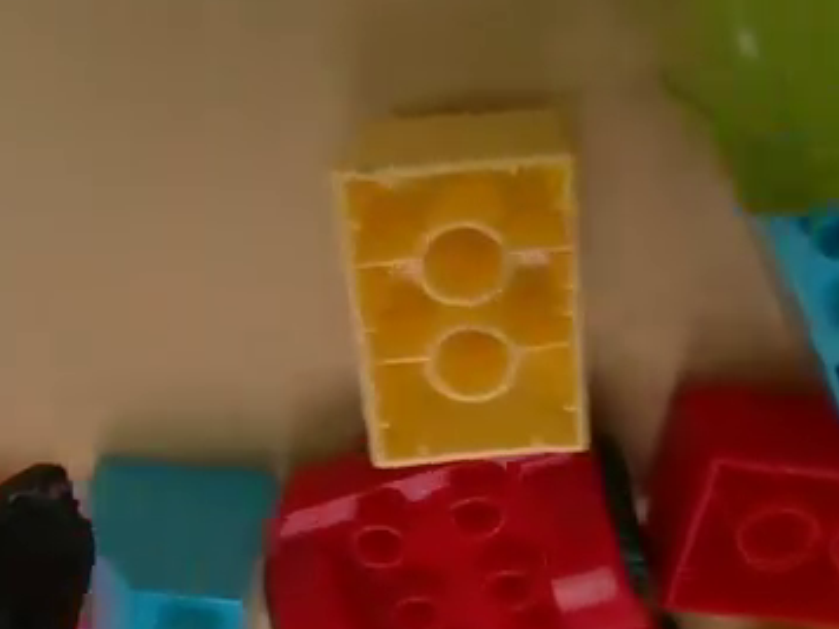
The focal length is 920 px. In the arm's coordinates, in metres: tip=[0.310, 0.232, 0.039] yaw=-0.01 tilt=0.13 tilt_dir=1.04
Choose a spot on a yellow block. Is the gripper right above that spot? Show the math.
Yellow block: pixel (465, 288)
Where the gripper would land: (474, 329)
Error right in the image ≈ -0.001 m
Error up in the image ≈ 0.007 m
Image right, in the arm's axes = (cos(yaw), sin(yaw)) = (cos(-0.01), sin(-0.01)) = (1.000, -0.010)
Image up, in the arm's axes = (-sin(yaw), cos(yaw)) = (0.010, 1.000)
Move = error right × image right + error up × image up = -0.001 × (1.000, -0.010) + 0.007 × (0.010, 1.000) = (-0.001, 0.007) m
Target = tip + move = (0.310, 0.232) + (-0.001, 0.007) = (0.309, 0.239) m
Distance to move = √((-0.001)² + 0.007²) = 0.007 m
Lined up (within 0.02 m)? 0.007 < 0.02, so yes
